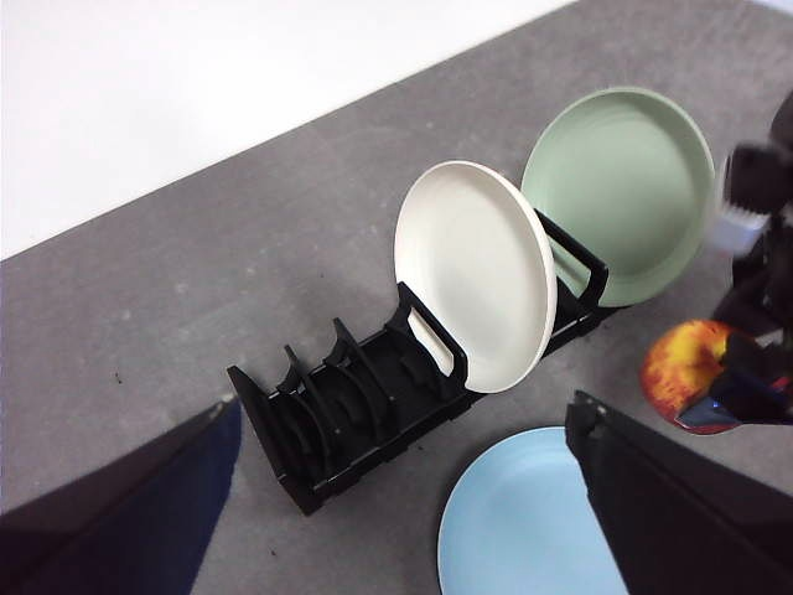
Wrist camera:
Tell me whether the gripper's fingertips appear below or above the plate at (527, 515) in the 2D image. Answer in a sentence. The gripper's fingertips appear above the plate at (527, 515) in the 2D image.
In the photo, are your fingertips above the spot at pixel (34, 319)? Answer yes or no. No.
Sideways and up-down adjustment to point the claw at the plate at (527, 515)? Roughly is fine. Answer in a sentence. For the TCP to aim directly at the plate at (527, 515), the required in-plane correction is 10 cm right and 25 cm down.
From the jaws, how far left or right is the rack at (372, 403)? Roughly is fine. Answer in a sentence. The lateral move that lines the hand up with the rack at (372, 403) is 3 cm left.
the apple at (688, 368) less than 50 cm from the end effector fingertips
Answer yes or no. Yes.
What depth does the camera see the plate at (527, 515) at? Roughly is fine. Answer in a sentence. Along the camera's viewing axis, the plate at (527, 515) is 45 cm out.
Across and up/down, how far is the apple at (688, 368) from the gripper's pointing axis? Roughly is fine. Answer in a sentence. It's 18 cm right and 9 cm down in the gripper's frame.
